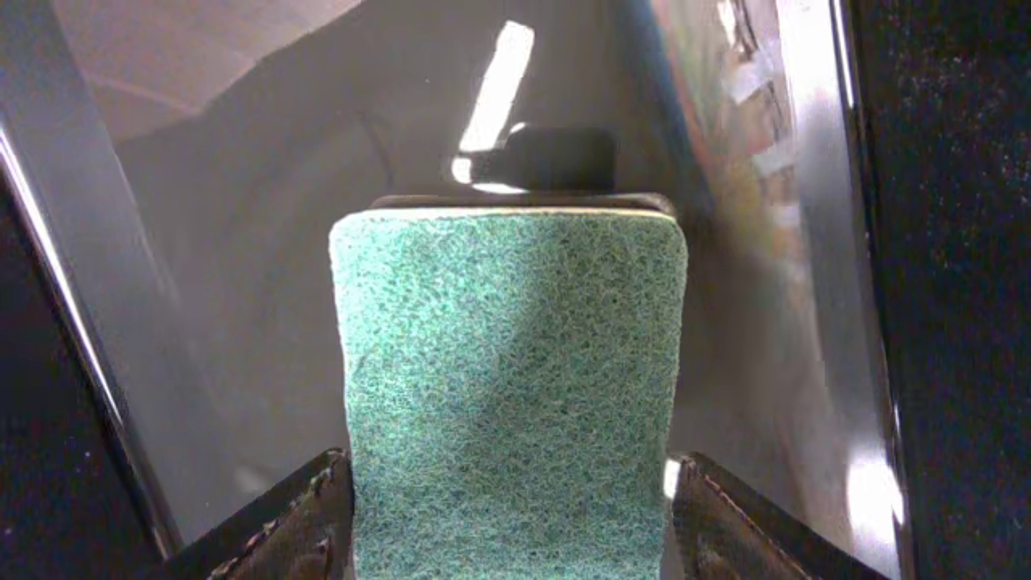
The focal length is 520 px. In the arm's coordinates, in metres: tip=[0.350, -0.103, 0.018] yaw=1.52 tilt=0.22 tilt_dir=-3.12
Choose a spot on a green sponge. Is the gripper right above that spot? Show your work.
Green sponge: pixel (508, 387)
Where the gripper would land: (509, 479)
Offset right in the picture ≈ 0.000 m
Offset up in the picture ≈ 0.021 m
Picture right, in the arm's axes = (cos(yaw), sin(yaw)) = (cos(1.52), sin(1.52)) = (0.051, 0.999)
Picture up, in the arm's axes = (-sin(yaw), cos(yaw)) = (-0.999, 0.051)
Move = offset right * picture right + offset up * picture up = 0.000 * (0.051, 0.999) + 0.021 * (-0.999, 0.051) = (-0.021, 0.001) m
New position = tip + move = (0.350, -0.103) + (-0.021, 0.001) = (0.329, -0.102) m
Distance to move = sqrt((-0.021)^2 + 0.001^2) = 0.021 m
Lined up (within 0.02 m)? 0.021 >= 0.02, so no
